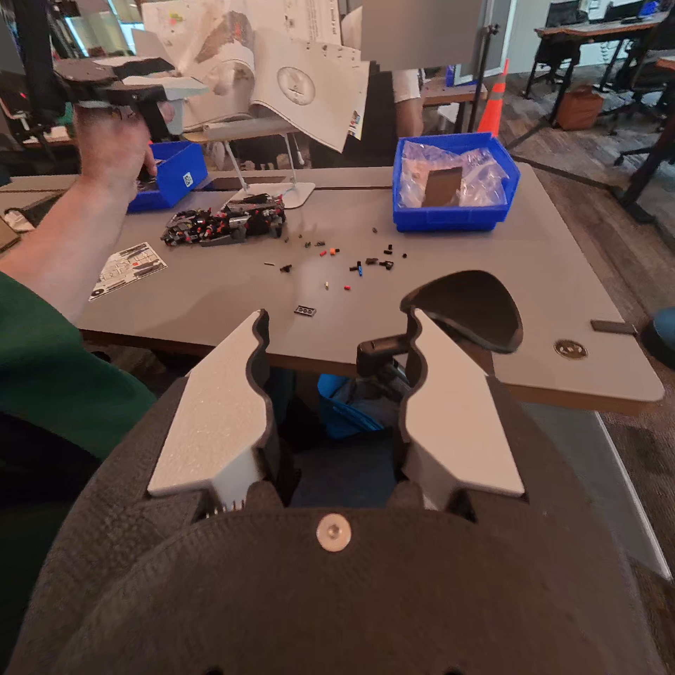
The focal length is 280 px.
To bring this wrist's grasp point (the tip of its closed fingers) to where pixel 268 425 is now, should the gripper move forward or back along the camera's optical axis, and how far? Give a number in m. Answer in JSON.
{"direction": "back", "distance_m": 0.079}

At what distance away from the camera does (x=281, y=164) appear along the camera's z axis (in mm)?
2895

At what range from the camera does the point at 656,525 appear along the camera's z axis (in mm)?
801

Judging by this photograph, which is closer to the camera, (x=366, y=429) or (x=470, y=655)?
(x=470, y=655)

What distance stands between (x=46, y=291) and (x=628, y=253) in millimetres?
2440

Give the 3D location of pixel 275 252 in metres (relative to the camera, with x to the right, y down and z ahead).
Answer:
(-0.128, -0.173, 0.581)

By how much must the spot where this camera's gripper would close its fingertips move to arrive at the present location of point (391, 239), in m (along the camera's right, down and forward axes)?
(0.109, -0.183, 0.418)

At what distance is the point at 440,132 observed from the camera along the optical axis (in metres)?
2.289

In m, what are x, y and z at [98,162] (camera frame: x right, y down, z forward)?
(-0.304, -0.223, 0.361)

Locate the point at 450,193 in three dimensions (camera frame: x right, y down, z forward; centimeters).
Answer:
(23.9, -30.4, 60.0)

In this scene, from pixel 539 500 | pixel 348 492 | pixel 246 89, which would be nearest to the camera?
pixel 539 500

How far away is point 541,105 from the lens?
161.19 inches

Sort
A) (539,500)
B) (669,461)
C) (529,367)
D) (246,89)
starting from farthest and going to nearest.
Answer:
(669,461) → (246,89) → (529,367) → (539,500)

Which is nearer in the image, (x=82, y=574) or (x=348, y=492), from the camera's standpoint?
(x=82, y=574)

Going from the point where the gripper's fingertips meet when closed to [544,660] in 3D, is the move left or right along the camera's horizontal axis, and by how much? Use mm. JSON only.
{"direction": "right", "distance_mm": 27}

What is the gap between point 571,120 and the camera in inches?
124.11

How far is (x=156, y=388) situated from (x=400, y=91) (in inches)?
63.26

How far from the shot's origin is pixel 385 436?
1.571ft

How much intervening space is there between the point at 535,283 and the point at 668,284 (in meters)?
1.701

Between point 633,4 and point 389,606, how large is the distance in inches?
258.75

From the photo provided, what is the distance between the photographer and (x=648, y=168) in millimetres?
1786

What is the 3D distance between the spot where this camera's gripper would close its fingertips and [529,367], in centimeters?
29.7

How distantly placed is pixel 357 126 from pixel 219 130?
12.32 inches

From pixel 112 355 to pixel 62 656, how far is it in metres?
1.871

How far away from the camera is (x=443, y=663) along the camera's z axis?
37mm

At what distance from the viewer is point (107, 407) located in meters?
0.334

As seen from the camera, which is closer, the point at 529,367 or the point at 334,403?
the point at 529,367
